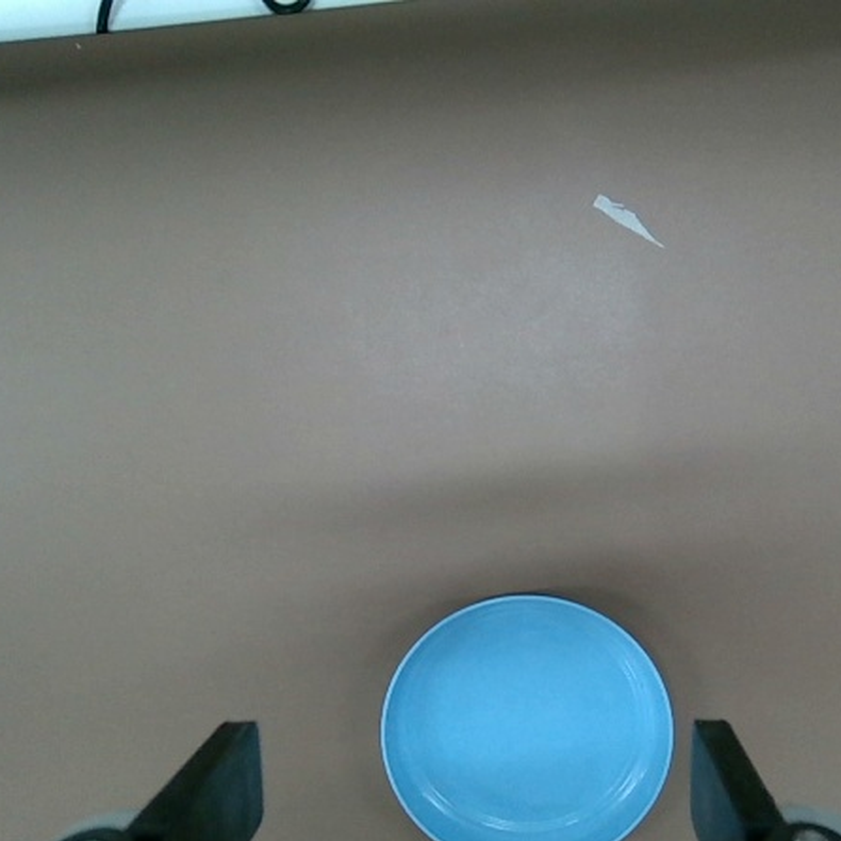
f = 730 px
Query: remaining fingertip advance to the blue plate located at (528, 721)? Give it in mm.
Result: 340 mm
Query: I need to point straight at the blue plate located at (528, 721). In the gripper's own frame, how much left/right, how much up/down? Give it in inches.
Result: right by 0.5 in; down by 6.0 in
